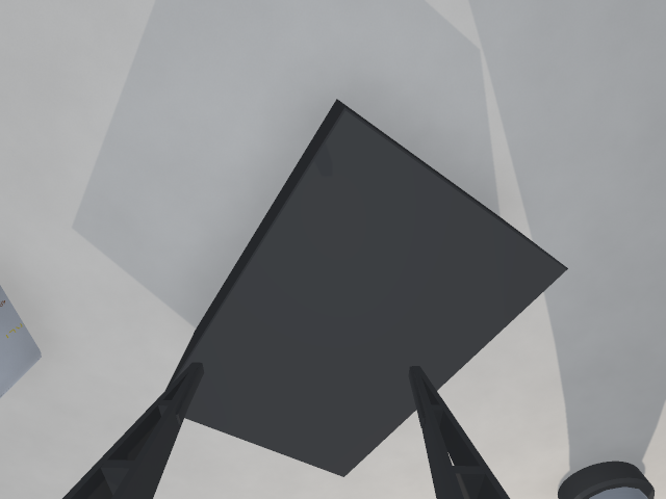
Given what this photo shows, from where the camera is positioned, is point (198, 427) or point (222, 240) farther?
point (198, 427)

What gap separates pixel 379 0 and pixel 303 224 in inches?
4.99

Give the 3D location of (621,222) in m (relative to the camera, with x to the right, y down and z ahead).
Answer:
(0.202, -0.019, 0.241)

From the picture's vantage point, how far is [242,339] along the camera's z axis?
183mm

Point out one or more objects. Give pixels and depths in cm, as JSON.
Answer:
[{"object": "box", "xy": [355, 299], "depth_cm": 17.4}]

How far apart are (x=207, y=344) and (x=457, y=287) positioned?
13.3 centimetres

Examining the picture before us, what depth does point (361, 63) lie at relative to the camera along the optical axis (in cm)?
19.3

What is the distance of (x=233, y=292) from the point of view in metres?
0.170

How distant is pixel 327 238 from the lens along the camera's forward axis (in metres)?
0.159

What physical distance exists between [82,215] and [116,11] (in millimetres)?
123

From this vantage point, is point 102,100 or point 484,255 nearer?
point 484,255

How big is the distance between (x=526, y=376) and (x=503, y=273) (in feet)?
0.617

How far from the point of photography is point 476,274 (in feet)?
0.559

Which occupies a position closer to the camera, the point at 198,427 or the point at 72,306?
the point at 72,306

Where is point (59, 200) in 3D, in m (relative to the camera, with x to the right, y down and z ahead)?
(-0.175, -0.032, 0.221)

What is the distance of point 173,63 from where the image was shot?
7.46 inches

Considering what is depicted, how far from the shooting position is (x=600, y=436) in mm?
344

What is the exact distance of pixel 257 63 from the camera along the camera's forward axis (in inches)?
7.51
